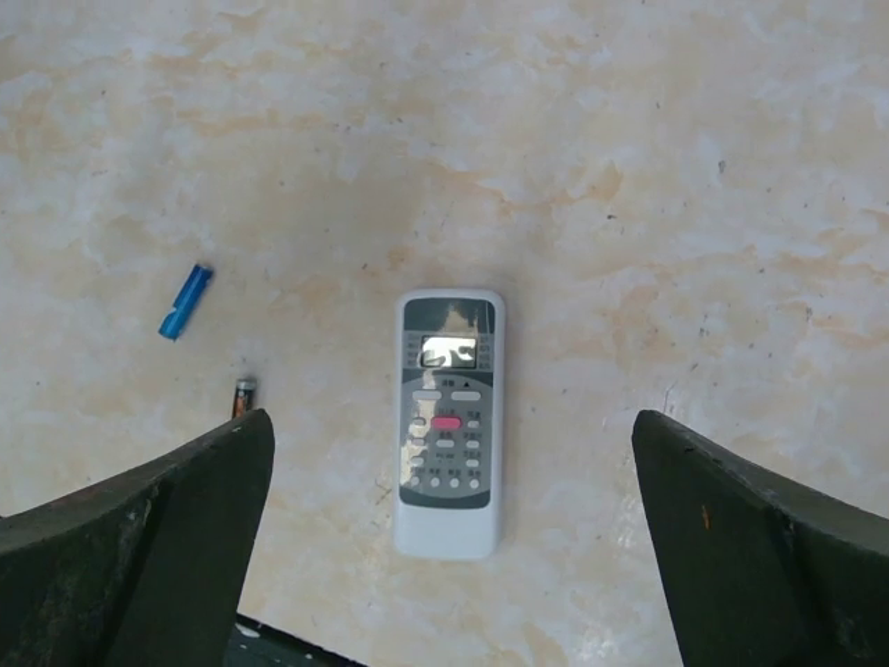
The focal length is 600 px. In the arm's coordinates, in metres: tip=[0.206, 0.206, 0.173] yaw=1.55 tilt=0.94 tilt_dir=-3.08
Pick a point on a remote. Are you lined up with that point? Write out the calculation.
Remote: at (449, 364)
Going straight down, the gripper lands at: (491, 399)
Gap right in the image ≈ -0.021 m
Gap up in the image ≈ 0.017 m
Image right, in the arm's axes = (cos(yaw), sin(yaw)) = (cos(1.55), sin(1.55)) = (0.021, 1.000)
Image up, in the arm's axes = (-sin(yaw), cos(yaw)) = (-1.000, 0.021)
Move = gap right × image right + gap up × image up = -0.021 × (0.021, 1.000) + 0.017 × (-1.000, 0.021) = (-0.017, -0.021) m
Target = tip + move = (0.206, 0.206) + (-0.017, -0.021) = (0.189, 0.185) m
Length of the move = √((-0.017)² + (-0.021)²) = 0.027 m
Lined up (within 0.02 m)? 0.027 ≥ 0.02, so no
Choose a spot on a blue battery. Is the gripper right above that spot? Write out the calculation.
Blue battery: at (175, 320)
Going straight down, the gripper lands at: (491, 399)
Gap right in the image ≈ -0.168 m
Gap up in the image ≈ 0.041 m
Image right, in the arm's axes = (cos(yaw), sin(yaw)) = (cos(1.55), sin(1.55)) = (0.021, 1.000)
Image up, in the arm's axes = (-sin(yaw), cos(yaw)) = (-1.000, 0.021)
Move = gap right × image right + gap up × image up = -0.168 × (0.021, 1.000) + 0.041 × (-1.000, 0.021) = (-0.045, -0.167) m
Target = tip + move = (0.206, 0.206) + (-0.045, -0.167) = (0.161, 0.039) m
Length of the move = √((-0.045)² + (-0.167)²) = 0.173 m
Lined up (within 0.02 m)? 0.173 ≥ 0.02, so no
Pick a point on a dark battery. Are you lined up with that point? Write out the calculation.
Dark battery: at (245, 385)
Going straight down, the gripper lands at: (491, 399)
Gap right in the image ≈ -0.129 m
Gap up in the image ≈ 0.006 m
Image right, in the arm's axes = (cos(yaw), sin(yaw)) = (cos(1.55), sin(1.55)) = (0.021, 1.000)
Image up, in the arm's axes = (-sin(yaw), cos(yaw)) = (-1.000, 0.021)
Move = gap right × image right + gap up × image up = -0.129 × (0.021, 1.000) + 0.006 × (-1.000, 0.021) = (-0.009, -0.129) m
Target = tip + move = (0.206, 0.206) + (-0.009, -0.129) = (0.197, 0.077) m
Length of the move = √((-0.009)² + (-0.129)²) = 0.129 m
Lined up (within 0.02 m)? 0.129 ≥ 0.02, so no
